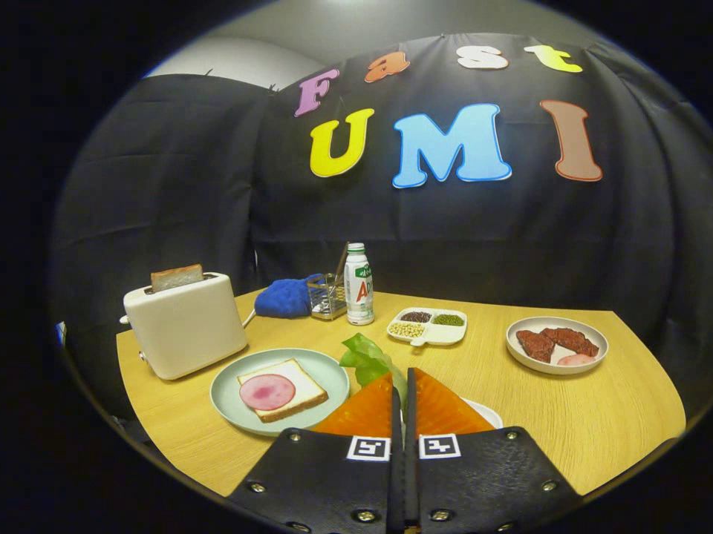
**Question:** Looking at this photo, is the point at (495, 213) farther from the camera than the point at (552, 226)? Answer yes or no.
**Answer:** yes

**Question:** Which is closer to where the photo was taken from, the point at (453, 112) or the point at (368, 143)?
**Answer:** point at (453, 112)

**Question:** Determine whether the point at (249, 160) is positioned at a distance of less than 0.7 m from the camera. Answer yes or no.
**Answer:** no

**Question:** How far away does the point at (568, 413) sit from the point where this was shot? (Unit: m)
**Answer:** 0.146

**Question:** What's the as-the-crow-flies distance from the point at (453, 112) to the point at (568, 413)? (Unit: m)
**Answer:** 0.864

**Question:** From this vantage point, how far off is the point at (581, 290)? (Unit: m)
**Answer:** 0.409

